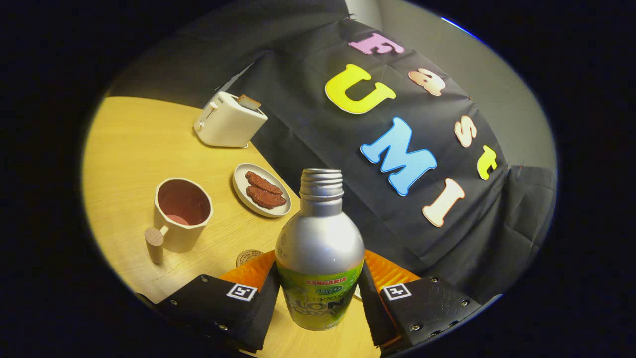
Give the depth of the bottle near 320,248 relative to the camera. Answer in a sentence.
The estimated depth of the bottle near 320,248 from the camera is 89 mm.

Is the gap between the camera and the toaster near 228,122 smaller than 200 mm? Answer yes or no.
No.

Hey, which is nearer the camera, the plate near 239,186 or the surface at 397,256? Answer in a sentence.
From the camera's viewpoint, the closer of the plate near 239,186 and the surface at 397,256 is the plate near 239,186.

